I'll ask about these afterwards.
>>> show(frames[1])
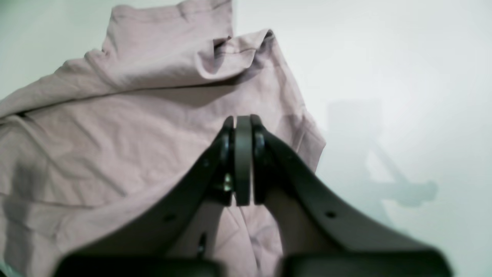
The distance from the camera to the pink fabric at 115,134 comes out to 257mm.
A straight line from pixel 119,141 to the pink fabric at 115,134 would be 11mm long.
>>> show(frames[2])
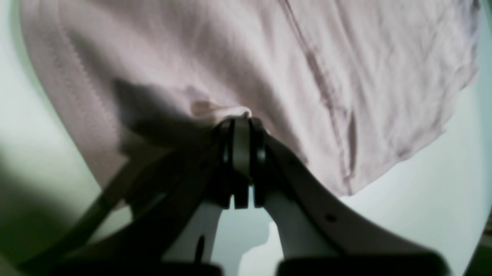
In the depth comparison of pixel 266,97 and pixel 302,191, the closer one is pixel 302,191.
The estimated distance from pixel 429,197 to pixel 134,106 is 356mm.
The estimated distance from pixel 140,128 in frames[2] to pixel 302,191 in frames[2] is 96mm.
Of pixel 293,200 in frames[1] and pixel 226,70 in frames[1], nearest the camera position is pixel 293,200 in frames[1].
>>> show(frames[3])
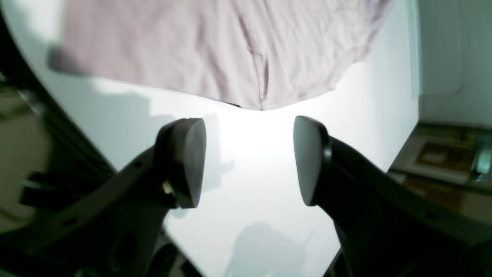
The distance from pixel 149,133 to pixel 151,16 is 117mm.
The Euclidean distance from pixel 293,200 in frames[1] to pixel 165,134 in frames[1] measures 213mm.
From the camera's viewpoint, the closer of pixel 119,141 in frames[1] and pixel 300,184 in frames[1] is pixel 300,184 in frames[1].
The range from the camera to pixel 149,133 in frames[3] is 229mm.
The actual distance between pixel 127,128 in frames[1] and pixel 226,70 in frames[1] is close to 140mm.
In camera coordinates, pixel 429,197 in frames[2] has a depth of 276mm.
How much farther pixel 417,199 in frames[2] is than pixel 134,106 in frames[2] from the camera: 151mm.
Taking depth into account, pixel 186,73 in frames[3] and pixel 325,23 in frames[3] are 279mm apart.
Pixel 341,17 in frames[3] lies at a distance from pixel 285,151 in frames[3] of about 275mm.
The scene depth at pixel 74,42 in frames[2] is 99mm.
